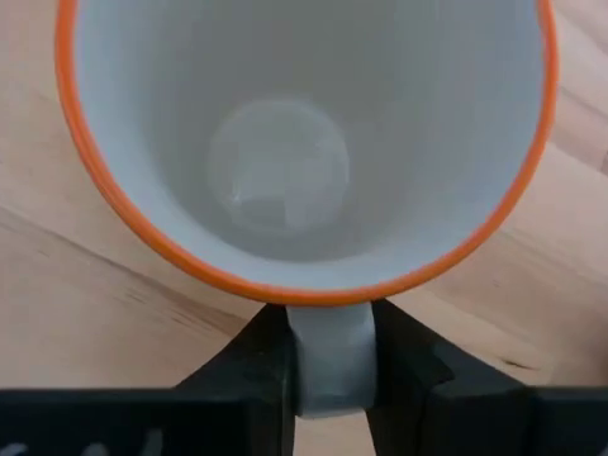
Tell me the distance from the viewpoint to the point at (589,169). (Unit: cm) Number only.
20.6
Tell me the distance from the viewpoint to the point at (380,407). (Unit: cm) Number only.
8.4
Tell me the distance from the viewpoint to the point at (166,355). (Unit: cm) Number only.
16.2
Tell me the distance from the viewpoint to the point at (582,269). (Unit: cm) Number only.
19.9
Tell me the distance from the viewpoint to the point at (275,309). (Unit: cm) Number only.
8.9
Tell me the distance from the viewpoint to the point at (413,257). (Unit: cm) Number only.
7.7
